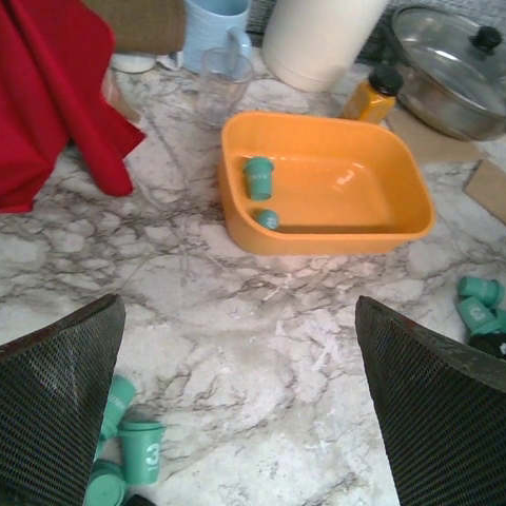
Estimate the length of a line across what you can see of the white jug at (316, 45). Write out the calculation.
Real size: about 14.0 cm
Endpoints: (263, 45), (363, 45)
Size in the image = 363 - 263 = 100 px
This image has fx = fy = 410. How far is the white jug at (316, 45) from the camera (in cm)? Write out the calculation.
Depth = focal length * real size / size in the image = 410 * 14.0 / 100 = 57.4 cm
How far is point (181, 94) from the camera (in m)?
0.531
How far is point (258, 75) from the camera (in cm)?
59.4
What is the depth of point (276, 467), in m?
0.355
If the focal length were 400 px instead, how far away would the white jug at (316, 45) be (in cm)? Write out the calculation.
Depth = focal length * real size / size in the image = 400 * 14.0 / 100 = 56.0 cm
